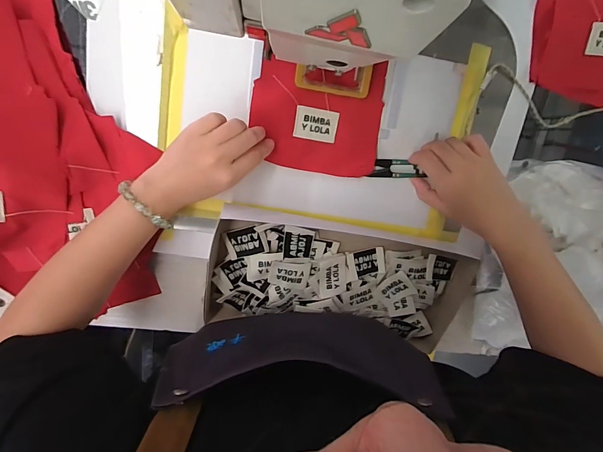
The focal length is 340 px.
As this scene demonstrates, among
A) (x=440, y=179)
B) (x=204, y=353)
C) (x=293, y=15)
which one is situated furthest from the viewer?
(x=440, y=179)

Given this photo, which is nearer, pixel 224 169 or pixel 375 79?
pixel 224 169

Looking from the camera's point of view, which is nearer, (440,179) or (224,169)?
(224,169)

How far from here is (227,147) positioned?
32.3 centimetres

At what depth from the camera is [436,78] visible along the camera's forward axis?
0.393 m

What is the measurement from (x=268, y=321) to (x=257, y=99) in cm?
25.1

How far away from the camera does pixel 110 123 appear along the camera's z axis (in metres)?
0.359

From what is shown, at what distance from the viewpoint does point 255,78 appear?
14.53 inches

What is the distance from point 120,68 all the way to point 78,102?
0.056m

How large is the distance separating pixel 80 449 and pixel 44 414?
0.045 meters

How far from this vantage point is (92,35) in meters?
0.348

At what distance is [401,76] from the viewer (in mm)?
387

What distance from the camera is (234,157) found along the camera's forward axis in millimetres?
327

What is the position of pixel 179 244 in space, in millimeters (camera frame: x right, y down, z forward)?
(-147, 23, 406)

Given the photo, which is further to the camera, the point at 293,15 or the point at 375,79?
the point at 375,79

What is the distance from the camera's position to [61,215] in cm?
36.6

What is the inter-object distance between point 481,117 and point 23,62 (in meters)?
0.492

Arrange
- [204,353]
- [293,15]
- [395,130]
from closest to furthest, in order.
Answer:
1. [293,15]
2. [204,353]
3. [395,130]

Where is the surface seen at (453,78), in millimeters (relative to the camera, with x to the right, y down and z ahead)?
(179, -174, 396)

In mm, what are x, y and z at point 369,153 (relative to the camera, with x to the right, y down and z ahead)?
(80, -86, 396)

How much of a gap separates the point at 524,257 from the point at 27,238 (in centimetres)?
54.3

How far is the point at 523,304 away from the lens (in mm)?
396

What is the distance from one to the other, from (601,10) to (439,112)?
0.214 m
